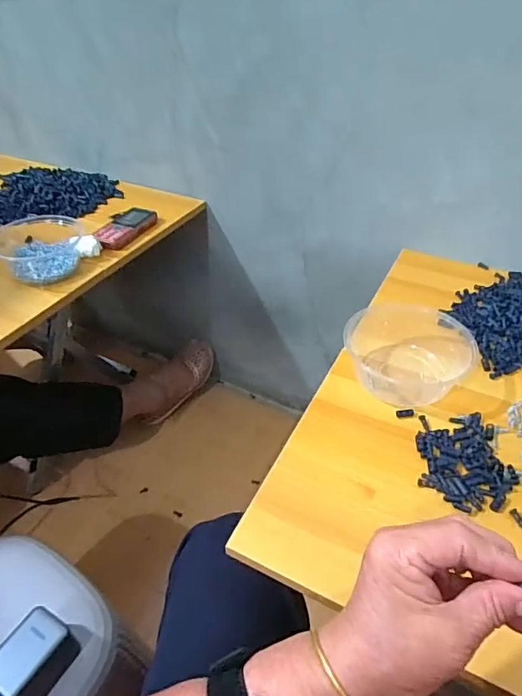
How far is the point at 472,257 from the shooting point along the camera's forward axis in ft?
2.422

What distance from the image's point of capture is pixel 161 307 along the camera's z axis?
1290 mm

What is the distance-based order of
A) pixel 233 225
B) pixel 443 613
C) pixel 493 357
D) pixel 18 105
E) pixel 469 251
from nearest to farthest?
pixel 443 613 < pixel 493 357 < pixel 469 251 < pixel 233 225 < pixel 18 105

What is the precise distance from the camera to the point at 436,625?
223mm

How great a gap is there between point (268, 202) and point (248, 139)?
0.111 metres

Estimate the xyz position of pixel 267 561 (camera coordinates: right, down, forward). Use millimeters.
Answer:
(5, 177, 393)

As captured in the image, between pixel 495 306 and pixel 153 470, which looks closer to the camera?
pixel 495 306

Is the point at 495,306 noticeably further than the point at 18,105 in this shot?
No

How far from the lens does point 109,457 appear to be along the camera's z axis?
40.13 inches

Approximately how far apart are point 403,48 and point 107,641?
0.811m

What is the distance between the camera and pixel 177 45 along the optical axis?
0.768 metres

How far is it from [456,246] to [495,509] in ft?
1.482

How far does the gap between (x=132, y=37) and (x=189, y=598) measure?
83.7 centimetres

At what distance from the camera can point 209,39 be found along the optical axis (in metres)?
0.747

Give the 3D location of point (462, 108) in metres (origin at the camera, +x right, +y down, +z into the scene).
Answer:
(0.269, -0.321, 0.635)

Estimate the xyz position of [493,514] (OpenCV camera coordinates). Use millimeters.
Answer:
(208, 148, 424)

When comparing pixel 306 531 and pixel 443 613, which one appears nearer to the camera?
pixel 443 613

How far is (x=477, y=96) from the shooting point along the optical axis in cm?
61.8

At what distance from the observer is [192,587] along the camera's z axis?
1.502 feet

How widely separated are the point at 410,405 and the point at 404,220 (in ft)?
1.238

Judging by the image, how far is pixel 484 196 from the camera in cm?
68.1

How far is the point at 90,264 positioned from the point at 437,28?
57.8 cm

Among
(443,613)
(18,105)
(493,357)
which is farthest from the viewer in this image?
(18,105)
